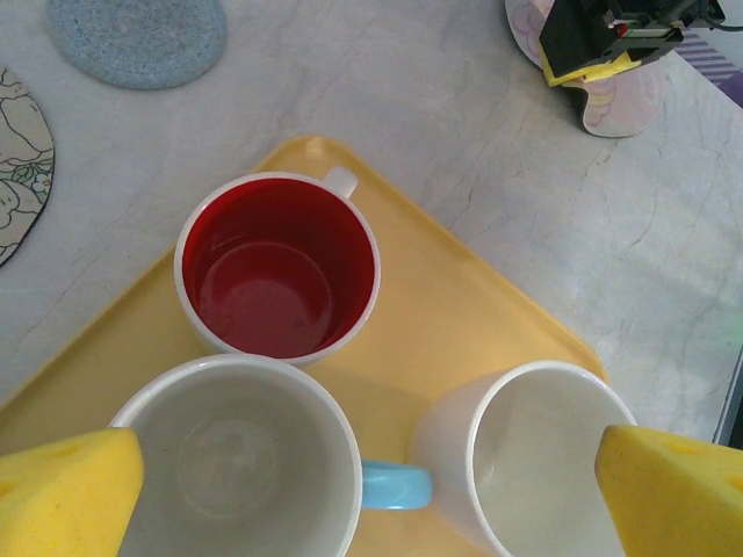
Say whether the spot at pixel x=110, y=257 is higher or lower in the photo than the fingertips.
Higher.
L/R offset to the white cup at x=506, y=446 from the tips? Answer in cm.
8 cm right.
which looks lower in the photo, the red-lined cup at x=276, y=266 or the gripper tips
The gripper tips.
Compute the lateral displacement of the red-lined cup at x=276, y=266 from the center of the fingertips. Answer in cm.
5 cm left.
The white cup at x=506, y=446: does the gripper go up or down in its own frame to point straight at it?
Down.
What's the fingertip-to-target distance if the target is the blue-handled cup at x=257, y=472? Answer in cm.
16 cm.
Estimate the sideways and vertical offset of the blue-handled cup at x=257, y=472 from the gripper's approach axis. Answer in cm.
5 cm left; 12 cm down.
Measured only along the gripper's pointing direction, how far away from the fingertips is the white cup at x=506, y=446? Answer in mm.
124 mm.
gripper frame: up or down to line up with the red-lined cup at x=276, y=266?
Down.
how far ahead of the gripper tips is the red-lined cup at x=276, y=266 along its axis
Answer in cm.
17 cm.
